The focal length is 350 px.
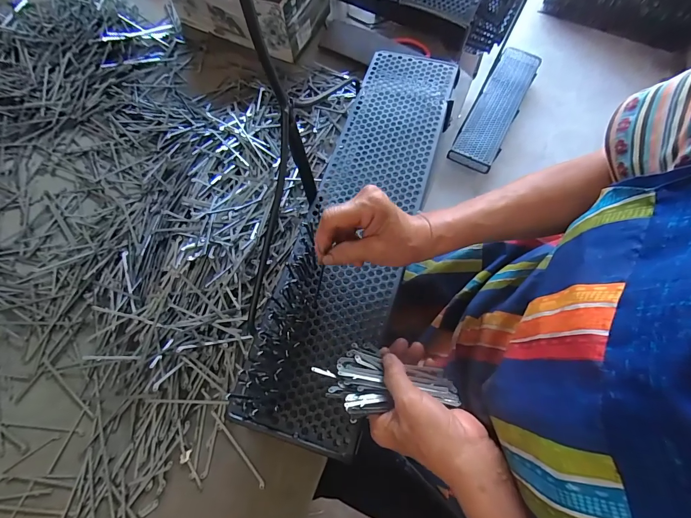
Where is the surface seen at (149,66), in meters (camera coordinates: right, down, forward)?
(-0.386, -0.379, 0.683)

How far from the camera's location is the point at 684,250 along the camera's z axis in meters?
0.186

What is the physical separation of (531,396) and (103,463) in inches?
18.94

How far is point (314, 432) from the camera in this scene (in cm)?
36.3

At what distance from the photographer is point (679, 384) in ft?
0.512

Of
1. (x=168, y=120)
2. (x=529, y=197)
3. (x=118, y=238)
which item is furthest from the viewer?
(x=168, y=120)

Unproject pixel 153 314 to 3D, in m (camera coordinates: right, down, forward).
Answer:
(-0.257, 0.074, 0.464)

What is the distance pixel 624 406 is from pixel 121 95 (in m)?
0.822

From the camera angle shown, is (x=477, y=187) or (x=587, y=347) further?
(x=477, y=187)

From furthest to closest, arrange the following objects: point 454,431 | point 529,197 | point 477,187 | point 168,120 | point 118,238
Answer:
point 477,187 > point 168,120 > point 118,238 > point 529,197 > point 454,431

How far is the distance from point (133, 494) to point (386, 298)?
37.4cm

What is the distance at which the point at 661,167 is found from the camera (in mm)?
270

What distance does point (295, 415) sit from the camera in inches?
14.54

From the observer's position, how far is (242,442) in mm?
434

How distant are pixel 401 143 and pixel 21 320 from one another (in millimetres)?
587

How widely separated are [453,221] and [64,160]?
0.649 m

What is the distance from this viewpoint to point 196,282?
1.542 ft

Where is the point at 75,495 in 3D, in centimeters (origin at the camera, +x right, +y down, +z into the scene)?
(-31.5, 27.6, 40.4)

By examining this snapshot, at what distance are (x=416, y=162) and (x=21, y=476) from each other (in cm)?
63.2

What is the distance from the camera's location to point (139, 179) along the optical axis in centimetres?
57.6

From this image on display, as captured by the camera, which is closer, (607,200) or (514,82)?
(607,200)

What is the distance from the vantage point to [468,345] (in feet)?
1.237

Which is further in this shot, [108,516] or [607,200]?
[108,516]
